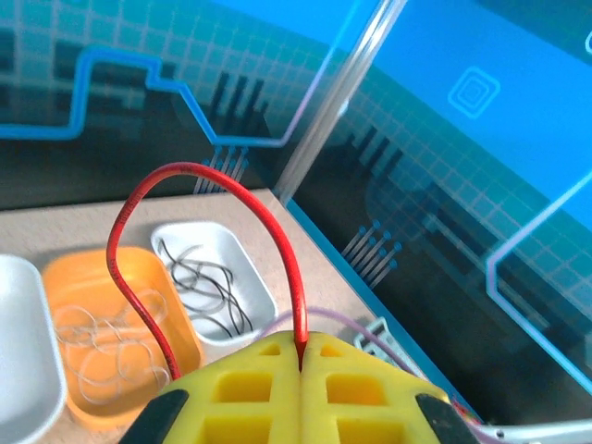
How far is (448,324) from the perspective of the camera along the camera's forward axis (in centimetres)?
76.8

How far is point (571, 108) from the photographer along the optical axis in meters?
0.579

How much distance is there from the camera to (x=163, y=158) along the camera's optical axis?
0.710 metres

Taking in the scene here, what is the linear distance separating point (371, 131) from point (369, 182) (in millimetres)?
118

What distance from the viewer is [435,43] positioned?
0.713 meters

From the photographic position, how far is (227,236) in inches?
27.49

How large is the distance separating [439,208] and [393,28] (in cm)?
39.8

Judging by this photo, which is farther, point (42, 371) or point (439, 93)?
point (439, 93)

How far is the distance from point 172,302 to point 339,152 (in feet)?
1.823

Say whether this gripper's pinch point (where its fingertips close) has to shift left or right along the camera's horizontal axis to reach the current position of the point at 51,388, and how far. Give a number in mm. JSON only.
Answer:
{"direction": "left", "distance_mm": 279}

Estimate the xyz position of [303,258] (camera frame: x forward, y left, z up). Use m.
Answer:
(0.850, -0.019, -0.087)

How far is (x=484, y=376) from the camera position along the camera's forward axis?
73.0 cm

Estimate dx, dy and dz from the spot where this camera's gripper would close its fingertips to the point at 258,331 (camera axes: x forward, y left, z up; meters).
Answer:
(0.467, 0.060, -0.137)

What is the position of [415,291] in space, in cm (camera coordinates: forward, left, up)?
(81.1, -27.0, -15.9)

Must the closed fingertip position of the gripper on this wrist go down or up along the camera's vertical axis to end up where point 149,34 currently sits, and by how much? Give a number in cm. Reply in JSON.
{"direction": "up", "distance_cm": 31.2}

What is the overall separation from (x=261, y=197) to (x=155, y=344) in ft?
1.651

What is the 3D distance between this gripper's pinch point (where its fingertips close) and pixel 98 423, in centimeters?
40.1

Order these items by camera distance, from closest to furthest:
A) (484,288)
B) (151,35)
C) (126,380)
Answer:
(126,380) → (151,35) → (484,288)

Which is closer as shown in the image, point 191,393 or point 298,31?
point 191,393

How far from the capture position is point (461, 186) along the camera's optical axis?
715 mm

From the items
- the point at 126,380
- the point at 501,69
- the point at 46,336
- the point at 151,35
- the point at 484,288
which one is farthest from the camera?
the point at 484,288

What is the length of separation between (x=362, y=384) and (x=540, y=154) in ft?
2.293

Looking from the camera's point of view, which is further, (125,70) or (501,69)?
(501,69)

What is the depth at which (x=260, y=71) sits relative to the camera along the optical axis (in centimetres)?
70.1

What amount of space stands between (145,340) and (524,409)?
0.706m

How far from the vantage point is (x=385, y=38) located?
0.783 m

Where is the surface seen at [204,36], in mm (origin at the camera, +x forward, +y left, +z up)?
(583, 148, 302)
